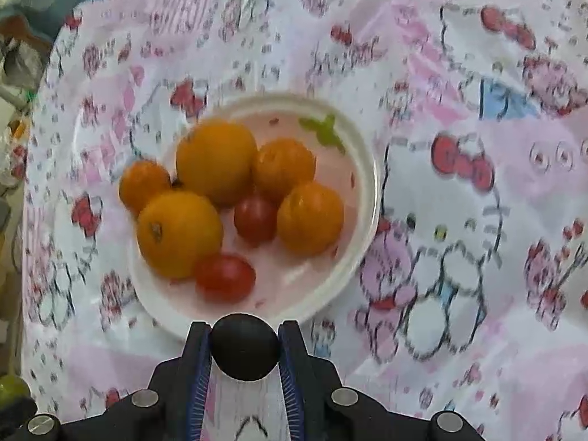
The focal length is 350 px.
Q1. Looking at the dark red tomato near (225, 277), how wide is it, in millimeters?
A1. 41 mm.

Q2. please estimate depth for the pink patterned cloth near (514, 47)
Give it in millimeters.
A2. 178 mm.

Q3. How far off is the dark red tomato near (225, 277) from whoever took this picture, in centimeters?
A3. 22.3 cm.

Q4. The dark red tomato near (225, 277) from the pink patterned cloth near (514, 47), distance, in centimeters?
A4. 28.8 cm.

